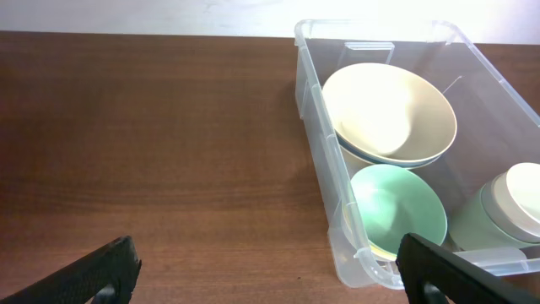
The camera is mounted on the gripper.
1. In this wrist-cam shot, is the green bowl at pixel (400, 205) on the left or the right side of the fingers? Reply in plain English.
In this image, the green bowl sits on the gripper's right.
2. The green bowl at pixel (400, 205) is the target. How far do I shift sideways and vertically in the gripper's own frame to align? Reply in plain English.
Aligning the claw with the green bowl at pixel (400, 205) in the gripper frame takes 17.7 cm to the right and 15.5 cm down.
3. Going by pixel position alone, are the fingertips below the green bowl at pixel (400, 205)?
Yes.
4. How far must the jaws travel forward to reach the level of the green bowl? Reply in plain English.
Along the gripper's pointing direction, the green bowl lies ahead of the fingertips by 23.2 cm.
